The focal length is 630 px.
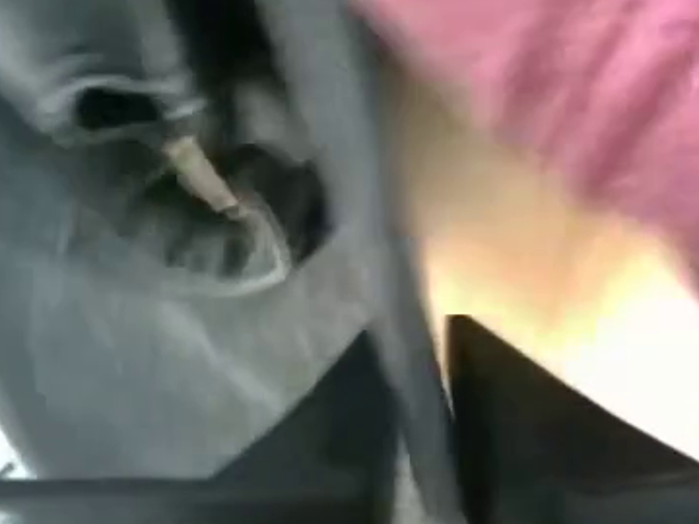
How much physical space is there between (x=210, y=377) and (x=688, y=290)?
13.8cm

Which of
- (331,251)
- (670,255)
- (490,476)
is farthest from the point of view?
(331,251)

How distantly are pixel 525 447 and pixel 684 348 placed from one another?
70 millimetres

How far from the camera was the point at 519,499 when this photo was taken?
0.223ft

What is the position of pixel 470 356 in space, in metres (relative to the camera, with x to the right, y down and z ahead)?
(0.017, 0.013, 0.088)

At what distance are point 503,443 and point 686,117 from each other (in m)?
0.061

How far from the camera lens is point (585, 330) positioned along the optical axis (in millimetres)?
131

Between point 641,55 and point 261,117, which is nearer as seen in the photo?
point 641,55

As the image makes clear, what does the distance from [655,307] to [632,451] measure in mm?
66

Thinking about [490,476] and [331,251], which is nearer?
[490,476]

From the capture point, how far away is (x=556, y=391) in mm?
75

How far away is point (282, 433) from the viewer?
0.218ft

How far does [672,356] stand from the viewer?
121mm

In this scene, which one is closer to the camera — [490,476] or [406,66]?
[490,476]

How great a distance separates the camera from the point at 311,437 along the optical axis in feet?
0.213

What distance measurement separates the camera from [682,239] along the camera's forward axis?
0.342 ft

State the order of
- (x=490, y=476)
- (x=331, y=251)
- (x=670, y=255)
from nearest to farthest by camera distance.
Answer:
(x=490, y=476), (x=670, y=255), (x=331, y=251)

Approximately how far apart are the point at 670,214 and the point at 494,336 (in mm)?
38

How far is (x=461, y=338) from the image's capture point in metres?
0.095

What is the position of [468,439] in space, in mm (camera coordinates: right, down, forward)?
(17, 25, 89)

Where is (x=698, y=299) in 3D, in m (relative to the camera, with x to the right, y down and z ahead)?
(0.063, 0.007, 0.111)

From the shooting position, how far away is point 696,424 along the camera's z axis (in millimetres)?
125

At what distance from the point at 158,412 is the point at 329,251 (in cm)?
8.6
